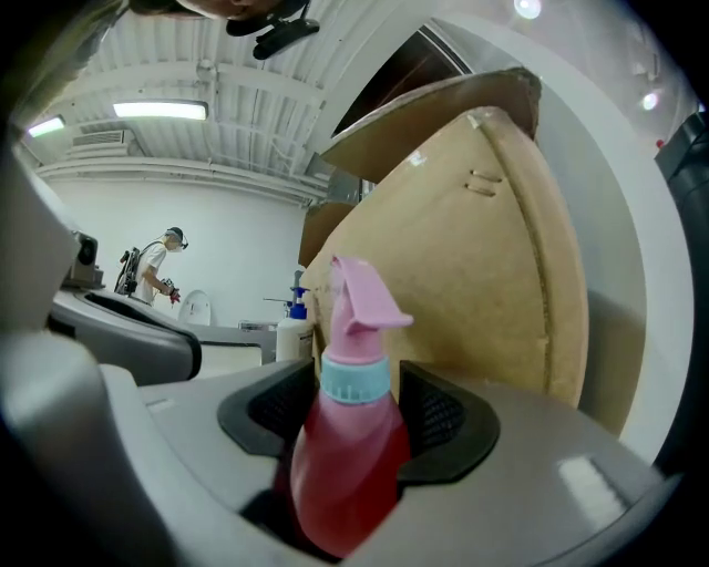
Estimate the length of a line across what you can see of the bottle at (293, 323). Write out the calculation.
Real size ≈ 5.4 cm
Endpoints: (278, 323), (311, 323)
Apparent size = 311 − 278 = 33 px
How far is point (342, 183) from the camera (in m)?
0.986
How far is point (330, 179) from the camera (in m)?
1.189
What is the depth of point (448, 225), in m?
0.082
